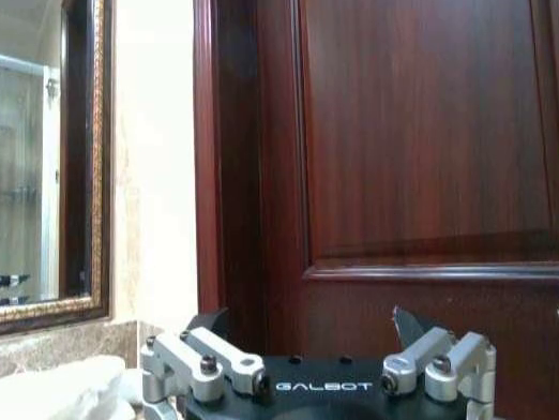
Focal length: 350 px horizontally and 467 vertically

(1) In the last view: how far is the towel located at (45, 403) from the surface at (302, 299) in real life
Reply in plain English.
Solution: About 0.485 meters apart.
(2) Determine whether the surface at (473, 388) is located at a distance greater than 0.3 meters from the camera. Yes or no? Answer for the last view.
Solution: no
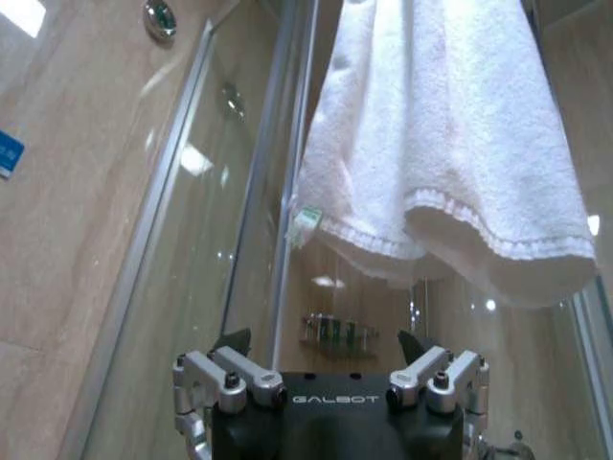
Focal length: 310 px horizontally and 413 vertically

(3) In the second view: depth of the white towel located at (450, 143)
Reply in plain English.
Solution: The white towel located at (450, 143) sits about 0.344 meters away.
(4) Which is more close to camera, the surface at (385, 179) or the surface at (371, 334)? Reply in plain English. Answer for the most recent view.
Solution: The surface at (385, 179) is nearer the lens.
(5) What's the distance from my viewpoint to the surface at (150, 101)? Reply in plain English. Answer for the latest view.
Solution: Approximately 0.855 meters.
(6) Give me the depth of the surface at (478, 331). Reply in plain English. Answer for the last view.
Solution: Approximately 1.028 meters.
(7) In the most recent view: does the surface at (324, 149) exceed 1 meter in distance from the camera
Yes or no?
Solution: no
